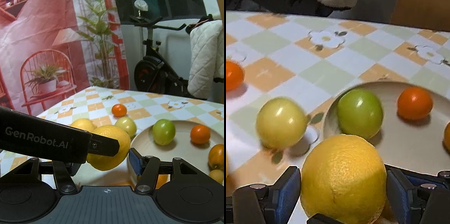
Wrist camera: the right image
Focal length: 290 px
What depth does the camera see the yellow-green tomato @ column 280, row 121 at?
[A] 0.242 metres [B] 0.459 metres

[A] 0.242 metres

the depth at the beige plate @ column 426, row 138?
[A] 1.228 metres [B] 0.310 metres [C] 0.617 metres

[B] 0.310 metres

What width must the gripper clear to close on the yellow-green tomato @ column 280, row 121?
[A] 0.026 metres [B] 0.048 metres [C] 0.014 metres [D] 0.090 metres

[B] 0.048 metres

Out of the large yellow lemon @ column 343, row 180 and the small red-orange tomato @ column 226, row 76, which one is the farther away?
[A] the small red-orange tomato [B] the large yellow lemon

[A] the small red-orange tomato

